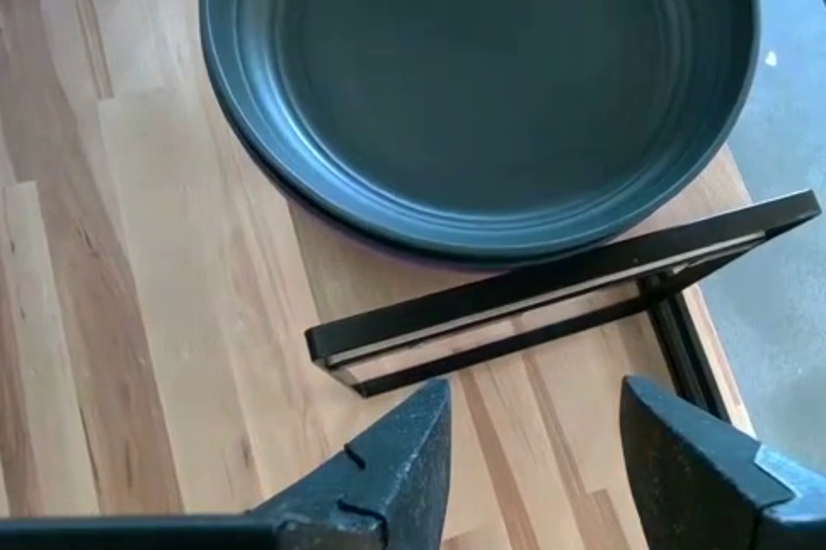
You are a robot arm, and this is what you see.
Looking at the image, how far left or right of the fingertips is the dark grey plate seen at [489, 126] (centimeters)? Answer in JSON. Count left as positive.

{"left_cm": 1.0}

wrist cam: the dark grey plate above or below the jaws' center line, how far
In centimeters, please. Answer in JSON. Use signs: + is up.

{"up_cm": 4.7}

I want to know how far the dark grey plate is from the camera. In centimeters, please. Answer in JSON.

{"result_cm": 20.4}

